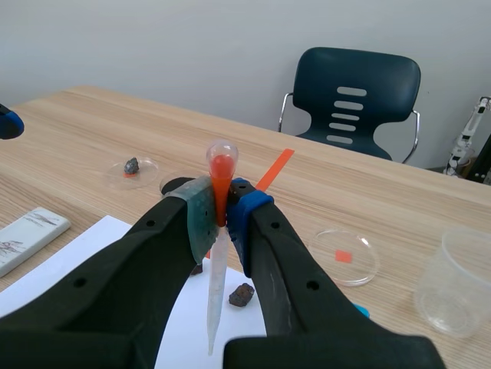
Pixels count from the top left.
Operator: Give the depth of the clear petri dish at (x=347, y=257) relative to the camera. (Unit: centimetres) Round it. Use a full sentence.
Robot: From the lens, the clear petri dish at (x=347, y=257) is about 40 centimeters away.
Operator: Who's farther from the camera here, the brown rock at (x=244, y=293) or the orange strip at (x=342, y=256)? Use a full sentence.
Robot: Seen from the camera, of the brown rock at (x=244, y=293) and the orange strip at (x=342, y=256) the further one is the orange strip.
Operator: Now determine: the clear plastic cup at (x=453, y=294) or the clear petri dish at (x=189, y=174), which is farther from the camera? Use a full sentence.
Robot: Of the clear plastic cup at (x=453, y=294) and the clear petri dish at (x=189, y=174), the one sitting further away is the clear petri dish.
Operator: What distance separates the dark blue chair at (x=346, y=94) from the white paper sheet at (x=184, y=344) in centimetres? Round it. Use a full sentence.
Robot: Measured point to point, the dark blue chair at (x=346, y=94) and the white paper sheet at (x=184, y=344) are 109 centimeters apart.
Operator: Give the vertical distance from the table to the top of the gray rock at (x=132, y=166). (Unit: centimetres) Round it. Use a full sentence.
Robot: Measured up from the table, the highest point of the gray rock at (x=132, y=166) is at 2 centimeters.
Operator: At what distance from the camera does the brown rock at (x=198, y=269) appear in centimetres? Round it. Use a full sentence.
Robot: The camera is separated from the brown rock at (x=198, y=269) by 37 centimeters.
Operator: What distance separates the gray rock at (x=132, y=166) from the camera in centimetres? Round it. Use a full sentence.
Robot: Measured from the camera, the gray rock at (x=132, y=166) is 52 centimeters away.
